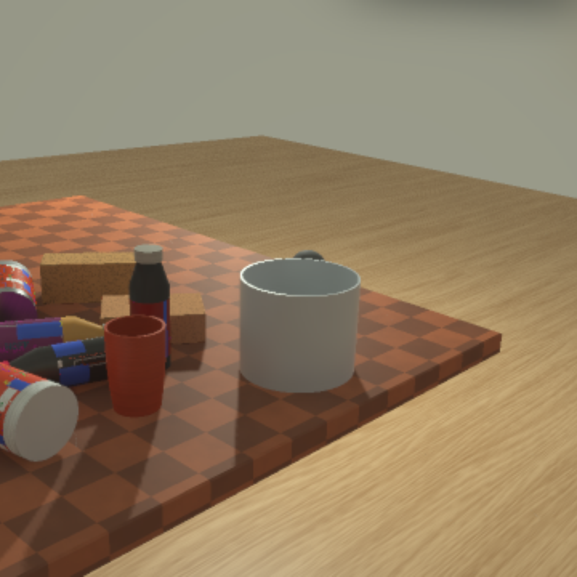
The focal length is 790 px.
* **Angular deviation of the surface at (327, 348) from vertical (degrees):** 1 degree
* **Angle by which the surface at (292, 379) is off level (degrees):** 89 degrees
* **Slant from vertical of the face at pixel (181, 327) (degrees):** 0 degrees
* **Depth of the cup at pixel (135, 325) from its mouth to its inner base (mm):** 85 mm
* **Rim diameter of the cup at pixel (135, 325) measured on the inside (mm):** 53 mm
